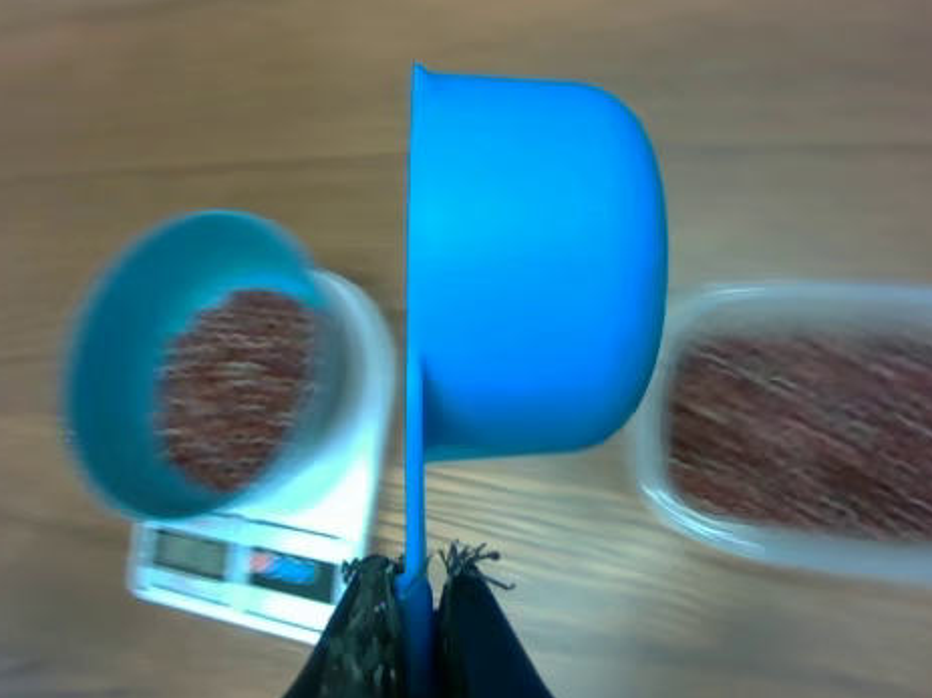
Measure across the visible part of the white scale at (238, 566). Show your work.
True size ≈ 20.0 cm
Edges: (203, 614), (394, 349)
Size in the image = √((394 - 203)² + (614 - 349)²) = 327 px
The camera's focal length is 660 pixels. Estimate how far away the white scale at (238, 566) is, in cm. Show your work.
Distance from the camera = focal length × true size / size in the image = 660 × 20.0 / 327 = 40.4 cm
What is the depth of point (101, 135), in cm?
55.9
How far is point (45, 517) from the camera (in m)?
0.474
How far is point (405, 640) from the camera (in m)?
0.070
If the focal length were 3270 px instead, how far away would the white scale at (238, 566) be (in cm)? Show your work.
Distance from the camera = focal length × true size / size in the image = 3270 × 20.0 / 327 = 200.0 cm
